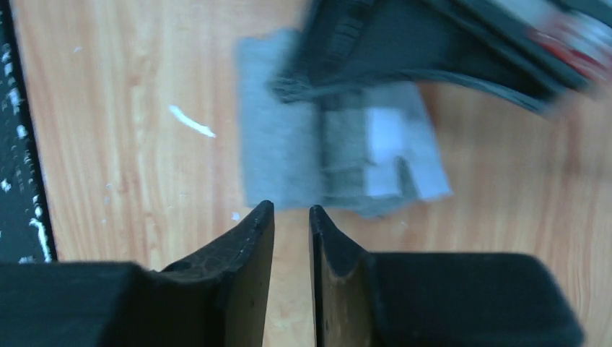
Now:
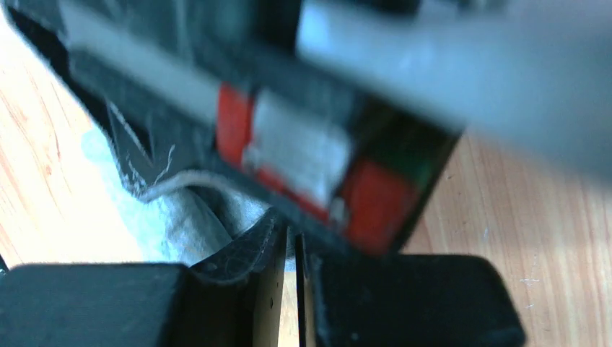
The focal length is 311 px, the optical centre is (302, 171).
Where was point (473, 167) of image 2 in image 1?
[467, 170]
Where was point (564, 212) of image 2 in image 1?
[506, 210]
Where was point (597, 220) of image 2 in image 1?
[520, 219]
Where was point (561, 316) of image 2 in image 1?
hidden
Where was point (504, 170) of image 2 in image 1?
[483, 177]
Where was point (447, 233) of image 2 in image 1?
[439, 209]
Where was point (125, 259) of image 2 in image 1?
[180, 176]
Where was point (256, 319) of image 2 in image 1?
on the gripper
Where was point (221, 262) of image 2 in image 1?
on the gripper
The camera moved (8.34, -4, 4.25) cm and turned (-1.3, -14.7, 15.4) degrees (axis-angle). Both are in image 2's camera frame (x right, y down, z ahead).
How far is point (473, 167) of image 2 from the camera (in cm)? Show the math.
Match in image 1: (467, 170)
Lens distortion: small
Corrected for the turn = (467, 170) rotated by (1.3, 14.7, -15.4) degrees = (579, 97)
Parallax in x = 579 − 473 = 106 px
Pixels from centre = 579 − 302 = 277 px
Depth = (focal length × move right − pixels from centre × move ahead) / parallax = (311 × 8.34 − 277 × 4.25) / 106 = (2593.74 − 1177.25) / 106 = 1416.49 / 106 = 13.4 cm
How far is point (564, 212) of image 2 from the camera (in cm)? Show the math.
Match in image 1: (506, 210)
Lens distortion: small
Corrected for the turn = (506, 210) rotated by (1.3, 14.7, -15.4) degrees = (649, 130)
Parallax in x = 649 − 564 = 85 px
Pixels from centre = 649 − 302 = 347 px
Depth = (focal length × move right − pixels from centre × move ahead) / parallax = (311 × 8.34 − 347 × 4.25) / 85 = (2593.74 − 1474.75) / 85 = 1118.99 / 85 = 13.2 cm
